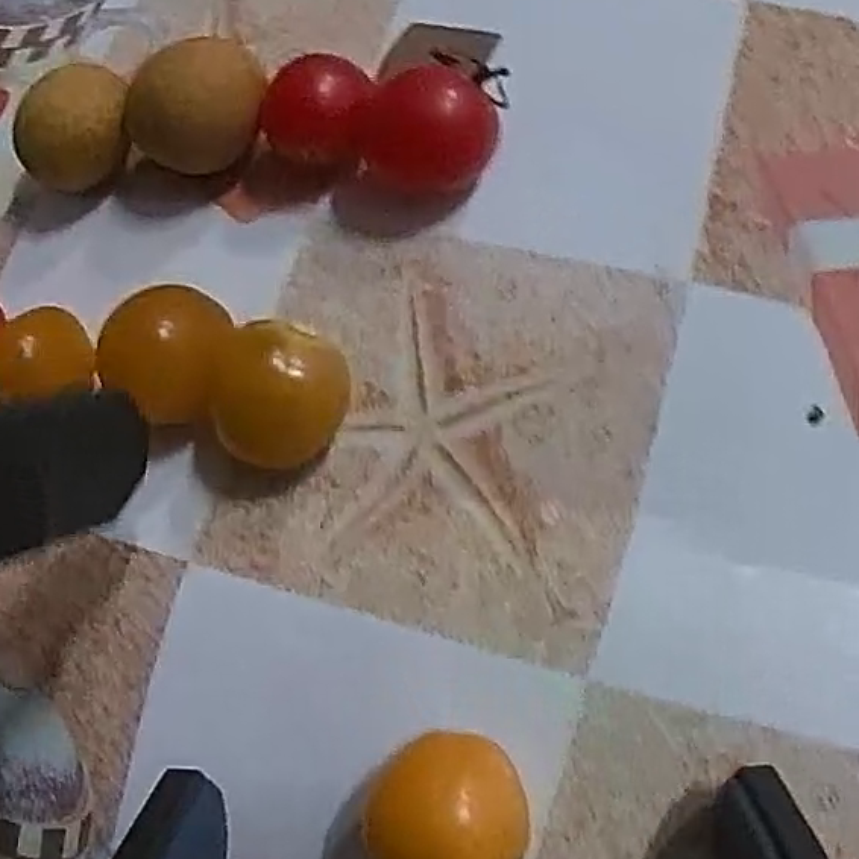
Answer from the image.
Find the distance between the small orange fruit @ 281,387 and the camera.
Approximately 131mm.
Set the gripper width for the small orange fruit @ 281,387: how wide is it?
Approximately 21mm.
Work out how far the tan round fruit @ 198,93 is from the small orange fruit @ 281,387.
Approximately 59mm.
